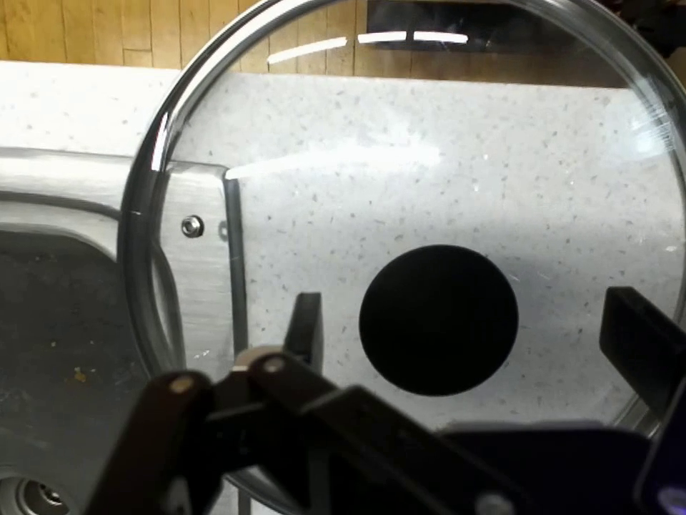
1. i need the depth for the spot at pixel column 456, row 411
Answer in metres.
0.270 m
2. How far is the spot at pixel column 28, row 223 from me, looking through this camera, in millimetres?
264 mm
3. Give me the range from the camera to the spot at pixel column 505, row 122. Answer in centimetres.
23.5 cm
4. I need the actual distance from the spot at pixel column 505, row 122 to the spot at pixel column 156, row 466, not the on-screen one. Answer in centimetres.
20.6 cm
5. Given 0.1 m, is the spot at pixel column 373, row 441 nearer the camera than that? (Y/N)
Y
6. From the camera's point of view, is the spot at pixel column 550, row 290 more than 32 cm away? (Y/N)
N
